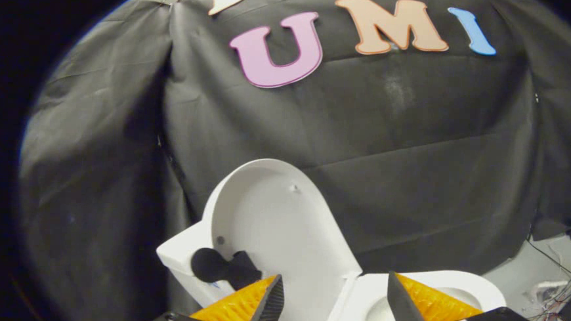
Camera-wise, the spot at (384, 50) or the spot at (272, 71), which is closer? The spot at (384, 50).
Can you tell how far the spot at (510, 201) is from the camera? 48.8 cm.
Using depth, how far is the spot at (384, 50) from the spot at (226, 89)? 52.3 cm.
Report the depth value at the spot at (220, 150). 71.6 cm.
